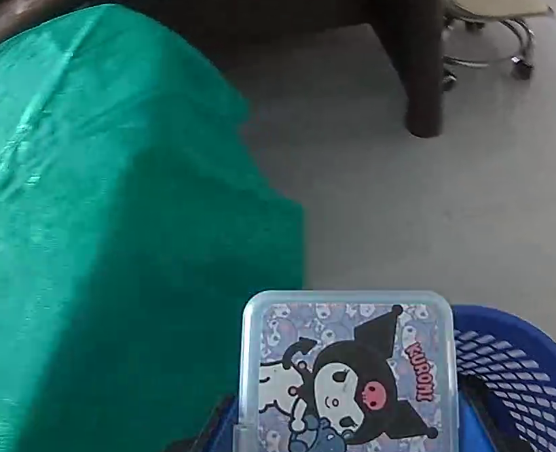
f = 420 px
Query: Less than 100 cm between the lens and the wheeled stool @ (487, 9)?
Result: Yes.
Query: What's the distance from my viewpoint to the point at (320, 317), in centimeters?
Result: Approximately 10.9 cm.
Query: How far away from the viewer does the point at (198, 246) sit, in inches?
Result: Maybe 8.6 in.
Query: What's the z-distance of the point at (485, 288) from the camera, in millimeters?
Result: 589 mm from the camera.
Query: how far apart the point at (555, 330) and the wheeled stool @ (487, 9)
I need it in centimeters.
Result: My estimate is 61.0 cm.
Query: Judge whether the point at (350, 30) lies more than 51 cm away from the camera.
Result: Yes.
